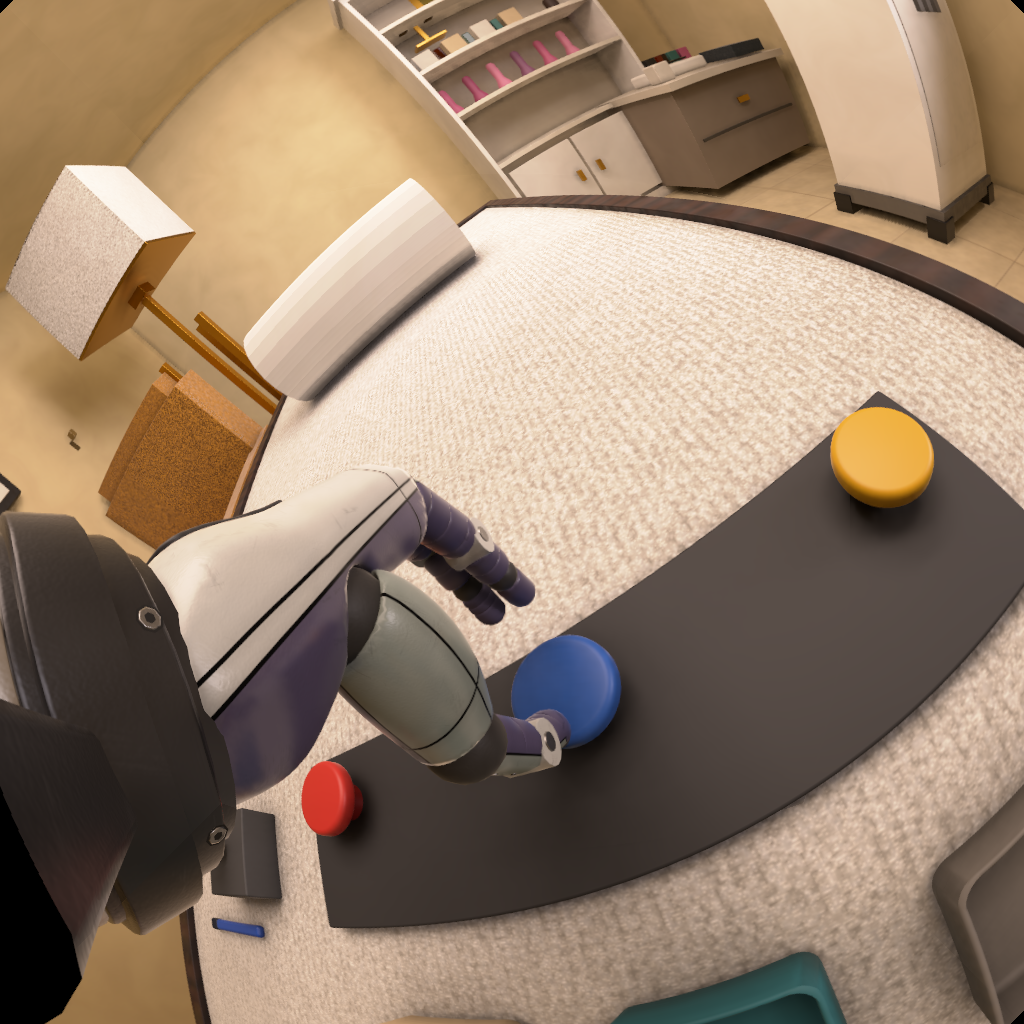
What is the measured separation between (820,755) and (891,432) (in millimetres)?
139

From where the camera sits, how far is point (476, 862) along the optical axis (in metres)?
0.166

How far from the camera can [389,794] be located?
0.715 feet

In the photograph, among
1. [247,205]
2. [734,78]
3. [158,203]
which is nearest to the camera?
[158,203]

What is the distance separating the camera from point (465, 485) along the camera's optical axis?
366 mm

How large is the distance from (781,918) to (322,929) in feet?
0.984

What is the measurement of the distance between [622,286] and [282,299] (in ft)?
2.465

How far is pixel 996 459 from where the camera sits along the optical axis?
0.119m

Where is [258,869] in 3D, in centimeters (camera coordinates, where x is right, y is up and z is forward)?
(-20.8, -29.4, 22.3)

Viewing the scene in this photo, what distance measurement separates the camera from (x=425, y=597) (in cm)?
8.9

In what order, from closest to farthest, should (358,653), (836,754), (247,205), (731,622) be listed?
(358,653)
(836,754)
(731,622)
(247,205)

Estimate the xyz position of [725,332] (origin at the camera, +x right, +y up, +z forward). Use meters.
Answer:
(0.164, 0.138, 0.283)

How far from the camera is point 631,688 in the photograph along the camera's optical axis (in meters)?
0.181

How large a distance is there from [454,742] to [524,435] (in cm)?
29.6

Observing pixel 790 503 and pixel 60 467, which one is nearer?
pixel 790 503

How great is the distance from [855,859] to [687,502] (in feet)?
0.666

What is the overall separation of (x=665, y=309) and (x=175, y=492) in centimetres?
215.3

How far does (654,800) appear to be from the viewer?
145mm

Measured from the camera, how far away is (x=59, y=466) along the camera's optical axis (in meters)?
1.334

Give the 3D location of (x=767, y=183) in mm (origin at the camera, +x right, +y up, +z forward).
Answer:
(1533, 1971, 1726)

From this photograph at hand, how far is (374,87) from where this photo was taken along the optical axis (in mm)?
1780

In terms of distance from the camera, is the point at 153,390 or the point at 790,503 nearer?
the point at 790,503

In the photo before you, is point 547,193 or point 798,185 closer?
point 798,185
